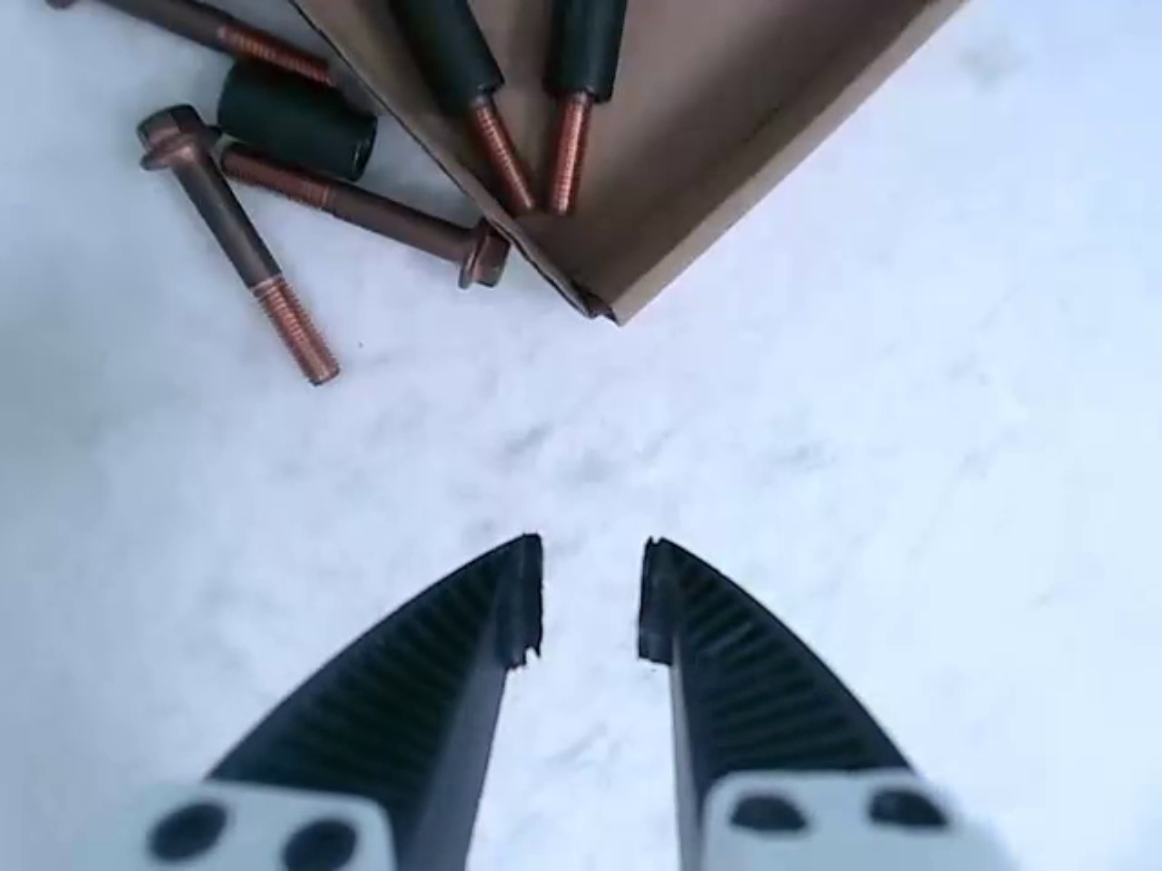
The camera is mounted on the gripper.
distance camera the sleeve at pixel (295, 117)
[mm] 202 millimetres
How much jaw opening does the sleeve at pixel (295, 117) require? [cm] 2.1 centimetres
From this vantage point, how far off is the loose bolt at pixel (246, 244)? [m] 0.211 metres
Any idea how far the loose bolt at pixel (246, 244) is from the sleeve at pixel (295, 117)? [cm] 3.4 centimetres
